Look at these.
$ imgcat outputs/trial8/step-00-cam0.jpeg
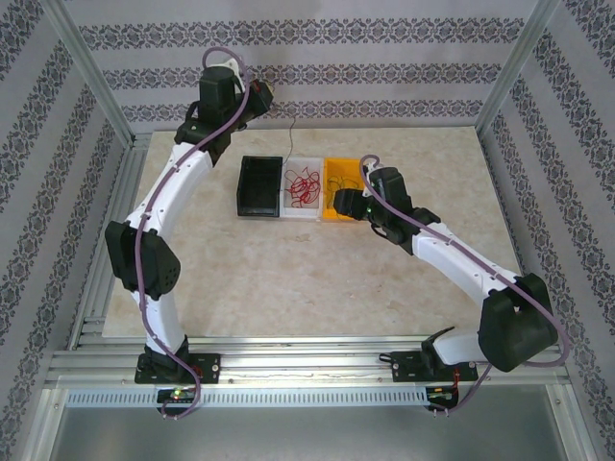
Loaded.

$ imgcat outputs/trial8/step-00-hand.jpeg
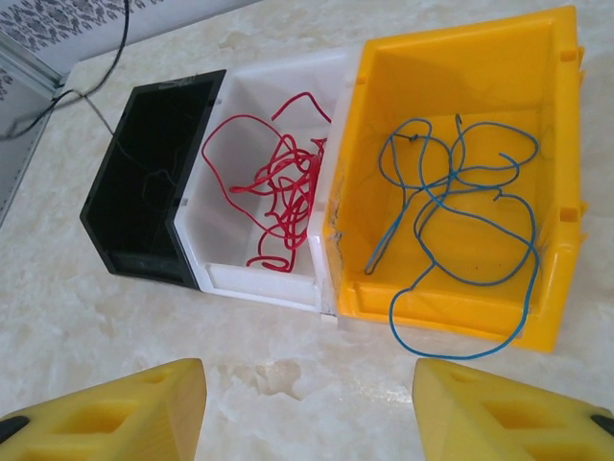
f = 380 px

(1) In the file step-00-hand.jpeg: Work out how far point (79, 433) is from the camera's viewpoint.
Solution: 60 mm
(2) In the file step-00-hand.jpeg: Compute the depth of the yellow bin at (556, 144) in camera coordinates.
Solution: 180 mm
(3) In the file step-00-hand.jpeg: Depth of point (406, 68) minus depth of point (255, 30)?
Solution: -194 mm
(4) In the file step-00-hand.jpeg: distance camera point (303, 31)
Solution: 411 mm
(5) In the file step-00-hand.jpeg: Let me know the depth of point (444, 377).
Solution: 77 mm
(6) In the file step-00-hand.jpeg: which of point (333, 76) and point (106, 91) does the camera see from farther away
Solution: point (106, 91)
